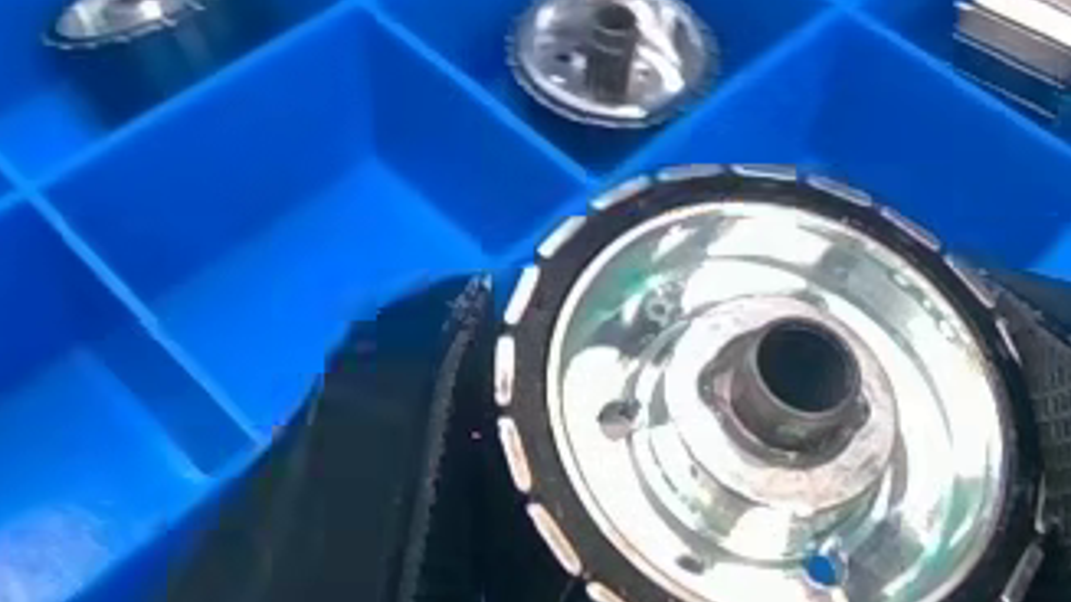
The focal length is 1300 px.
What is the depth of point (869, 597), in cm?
7.5
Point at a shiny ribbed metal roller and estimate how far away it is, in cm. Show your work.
Pixel: (771, 492)
Edge pixels: (496, 469), (1036, 469)
Size in pixels = 1036 − 496 = 540 px
Real size ≈ 3.3 cm
Depth = focal length × real size / size in pixels = 1300 × 3.3 / 540 = 7.9 cm
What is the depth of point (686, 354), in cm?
8.2
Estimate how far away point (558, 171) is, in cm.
18.7
